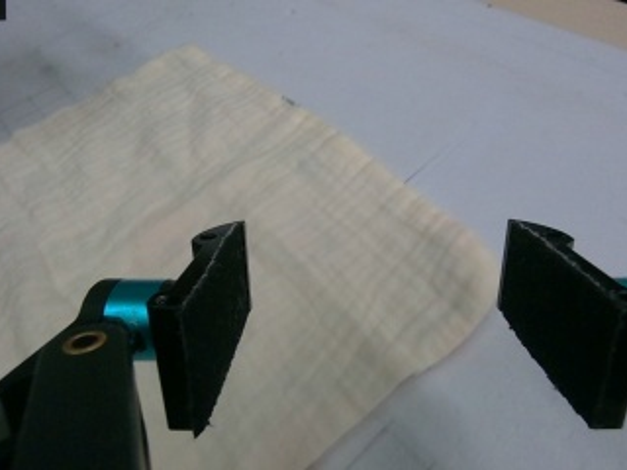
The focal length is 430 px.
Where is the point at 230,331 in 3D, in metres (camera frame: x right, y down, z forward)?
(-0.017, 0.020, 0.088)

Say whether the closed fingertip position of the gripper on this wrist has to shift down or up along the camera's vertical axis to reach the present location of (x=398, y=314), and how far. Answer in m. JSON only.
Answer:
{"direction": "down", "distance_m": 0.026}

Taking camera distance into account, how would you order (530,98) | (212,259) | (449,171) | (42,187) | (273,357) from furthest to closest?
(42,187)
(530,98)
(449,171)
(273,357)
(212,259)

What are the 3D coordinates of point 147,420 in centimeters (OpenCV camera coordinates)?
(-6.4, 7.1, 16.6)

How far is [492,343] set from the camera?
0.162 m

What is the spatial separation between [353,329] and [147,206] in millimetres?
133

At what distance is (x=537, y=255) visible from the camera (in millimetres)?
87

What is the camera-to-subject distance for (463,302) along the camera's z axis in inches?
6.84

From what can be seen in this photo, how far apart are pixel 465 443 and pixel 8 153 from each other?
1.020 feet

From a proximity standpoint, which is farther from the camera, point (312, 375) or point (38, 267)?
point (38, 267)

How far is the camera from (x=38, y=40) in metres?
0.372

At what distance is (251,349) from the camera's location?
17.6 centimetres

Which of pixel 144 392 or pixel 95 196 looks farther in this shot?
pixel 95 196

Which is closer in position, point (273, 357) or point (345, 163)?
point (273, 357)

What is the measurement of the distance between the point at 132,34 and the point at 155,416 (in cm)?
31.3

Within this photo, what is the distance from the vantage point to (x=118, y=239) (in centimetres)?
22.3

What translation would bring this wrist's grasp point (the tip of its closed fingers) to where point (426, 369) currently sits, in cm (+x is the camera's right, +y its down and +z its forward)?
(3.0, 4.5, 4.9)

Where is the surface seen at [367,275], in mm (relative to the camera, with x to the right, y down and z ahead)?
(24, 18, 188)

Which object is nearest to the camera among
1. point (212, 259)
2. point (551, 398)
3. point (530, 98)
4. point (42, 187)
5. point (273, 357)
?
point (212, 259)

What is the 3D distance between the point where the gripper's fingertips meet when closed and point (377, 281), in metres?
0.076

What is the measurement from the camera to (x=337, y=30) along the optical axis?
310mm

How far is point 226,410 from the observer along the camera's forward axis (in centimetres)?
16.4

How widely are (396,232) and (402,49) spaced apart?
0.151 m

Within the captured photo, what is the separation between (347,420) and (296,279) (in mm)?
64

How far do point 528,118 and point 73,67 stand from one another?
328 millimetres

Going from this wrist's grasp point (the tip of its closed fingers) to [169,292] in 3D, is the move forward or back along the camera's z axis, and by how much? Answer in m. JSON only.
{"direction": "back", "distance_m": 0.037}

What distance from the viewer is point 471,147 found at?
0.731 feet
